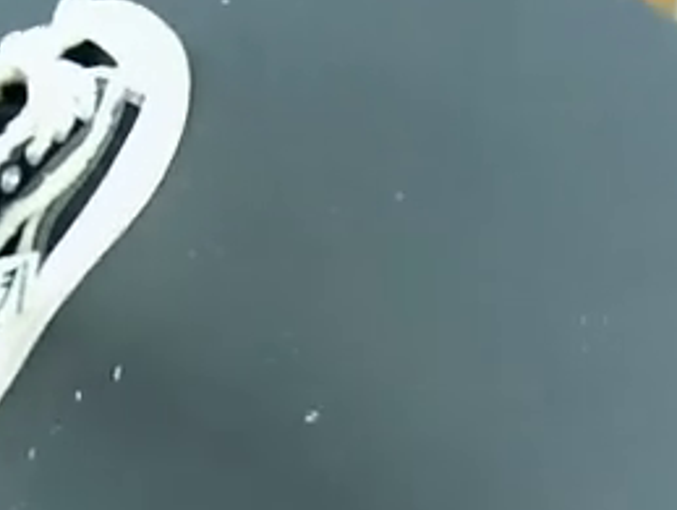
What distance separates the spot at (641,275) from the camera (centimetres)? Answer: roughly 30.3 centimetres
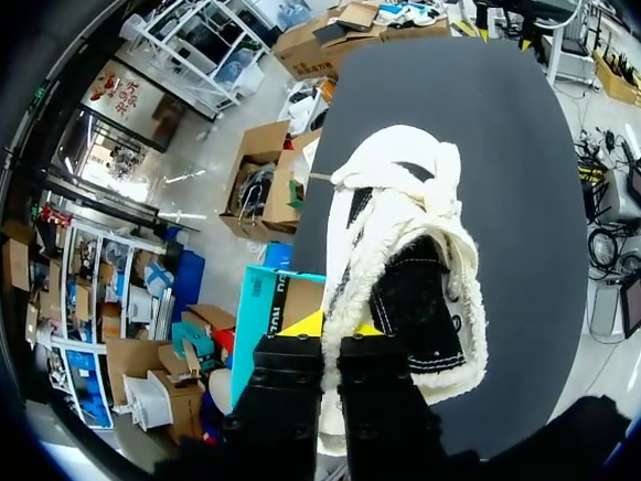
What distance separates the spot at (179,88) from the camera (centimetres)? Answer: roughly 219.7 centimetres
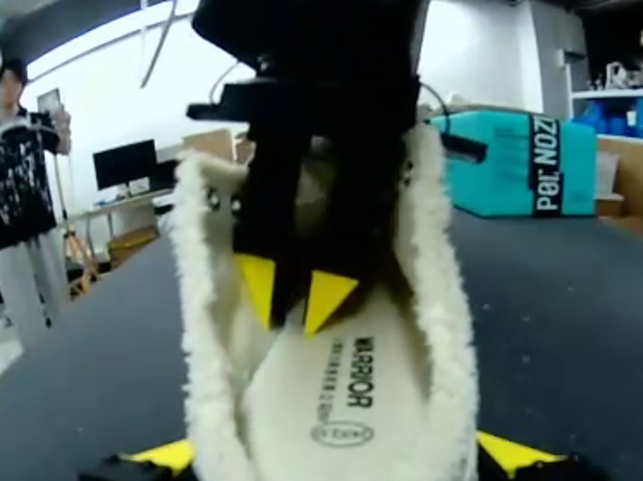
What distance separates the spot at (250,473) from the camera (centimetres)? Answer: roughly 5.7 centimetres
